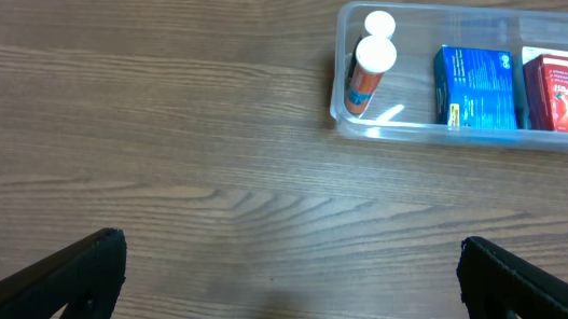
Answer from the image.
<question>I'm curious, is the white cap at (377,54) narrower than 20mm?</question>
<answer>nope</answer>
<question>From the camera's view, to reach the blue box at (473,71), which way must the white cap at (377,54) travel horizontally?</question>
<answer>right</answer>
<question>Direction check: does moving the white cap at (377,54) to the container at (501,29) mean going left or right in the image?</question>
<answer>right</answer>
